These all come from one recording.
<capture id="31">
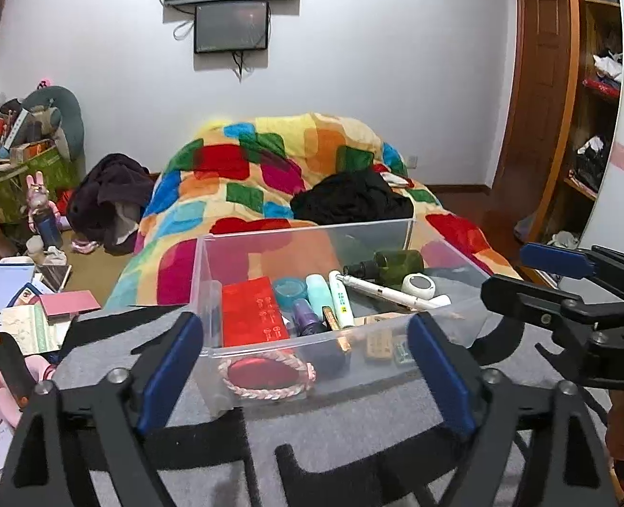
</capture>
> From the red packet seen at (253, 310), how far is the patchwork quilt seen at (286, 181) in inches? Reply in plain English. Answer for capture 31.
Roughly 24.1 in in a straight line.
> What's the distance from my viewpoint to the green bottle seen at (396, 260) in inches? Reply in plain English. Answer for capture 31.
It's 13.0 in away.
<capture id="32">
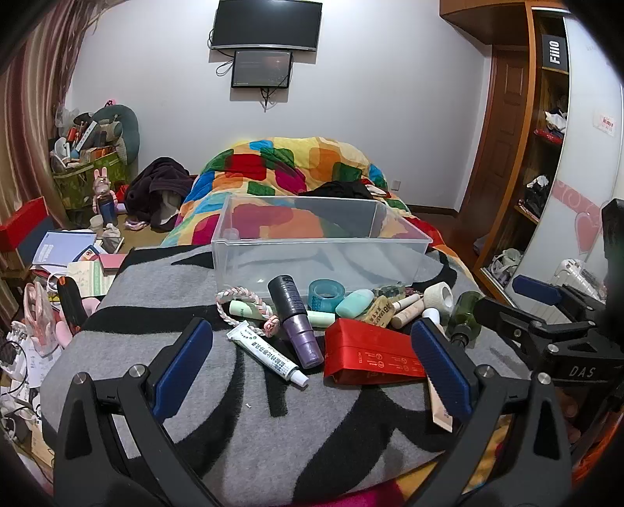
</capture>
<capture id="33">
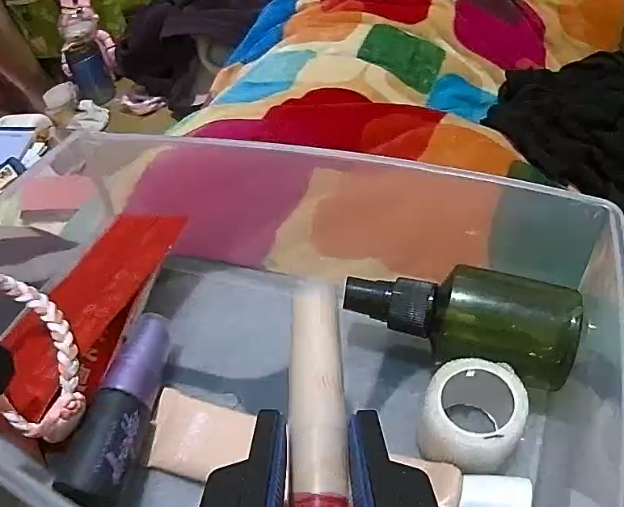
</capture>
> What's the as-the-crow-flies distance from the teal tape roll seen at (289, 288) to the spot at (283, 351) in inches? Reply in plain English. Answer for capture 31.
5.5 in or so.
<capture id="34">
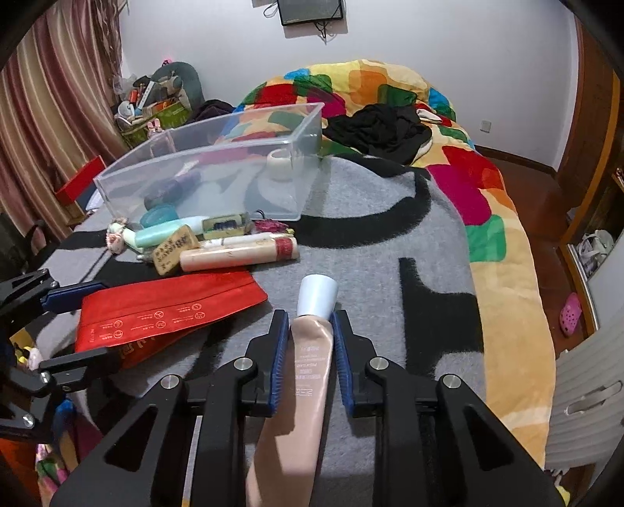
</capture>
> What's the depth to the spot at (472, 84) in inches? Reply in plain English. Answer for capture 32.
I'd say 59.2 in.
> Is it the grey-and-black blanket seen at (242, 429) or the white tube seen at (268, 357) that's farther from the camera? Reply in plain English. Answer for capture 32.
That would be the white tube.
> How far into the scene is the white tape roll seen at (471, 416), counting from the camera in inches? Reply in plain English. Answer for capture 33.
Its depth is about 6.2 in.
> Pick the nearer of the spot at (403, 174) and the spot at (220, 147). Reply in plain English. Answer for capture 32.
It looks like the spot at (220, 147) is nearer.
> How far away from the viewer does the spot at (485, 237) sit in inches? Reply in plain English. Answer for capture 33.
Roughly 7.4 in.
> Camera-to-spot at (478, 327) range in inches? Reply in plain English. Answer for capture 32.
Depth: 8.2 in.
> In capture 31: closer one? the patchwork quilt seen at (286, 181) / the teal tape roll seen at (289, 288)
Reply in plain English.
The teal tape roll is closer.
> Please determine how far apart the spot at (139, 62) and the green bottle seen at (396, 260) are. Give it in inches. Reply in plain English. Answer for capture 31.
My estimate is 67.5 in.
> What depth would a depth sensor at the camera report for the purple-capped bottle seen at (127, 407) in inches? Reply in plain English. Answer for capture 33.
Somewhere near 6.8 in.
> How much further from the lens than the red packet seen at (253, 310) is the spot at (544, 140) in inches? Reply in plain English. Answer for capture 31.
Close to 48.2 in.
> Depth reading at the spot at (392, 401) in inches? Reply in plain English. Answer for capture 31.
The depth is 8.3 in.
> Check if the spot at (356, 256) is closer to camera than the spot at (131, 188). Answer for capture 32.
Yes.
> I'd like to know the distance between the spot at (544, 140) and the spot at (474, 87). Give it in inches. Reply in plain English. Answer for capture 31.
Around 26.1 in, point to point.
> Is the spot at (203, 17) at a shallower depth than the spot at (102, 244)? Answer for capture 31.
No.
